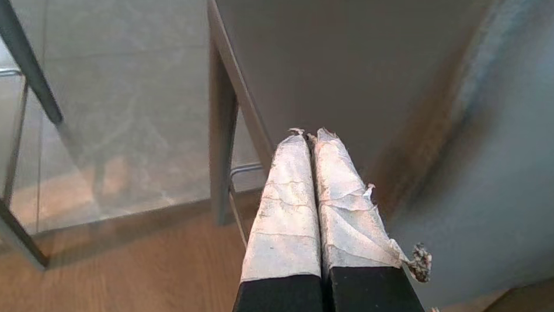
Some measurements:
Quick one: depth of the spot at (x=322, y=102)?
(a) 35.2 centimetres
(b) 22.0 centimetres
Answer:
(a)
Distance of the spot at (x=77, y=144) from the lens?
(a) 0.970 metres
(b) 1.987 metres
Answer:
(a)
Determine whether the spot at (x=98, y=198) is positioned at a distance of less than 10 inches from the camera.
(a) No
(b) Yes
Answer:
(a)
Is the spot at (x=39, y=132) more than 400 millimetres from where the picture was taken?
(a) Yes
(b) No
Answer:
(a)
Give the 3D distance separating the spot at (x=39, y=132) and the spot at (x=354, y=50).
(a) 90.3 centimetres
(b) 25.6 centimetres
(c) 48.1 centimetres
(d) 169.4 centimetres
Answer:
(a)
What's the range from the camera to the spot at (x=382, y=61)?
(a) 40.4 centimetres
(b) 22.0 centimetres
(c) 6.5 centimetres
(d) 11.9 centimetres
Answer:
(a)
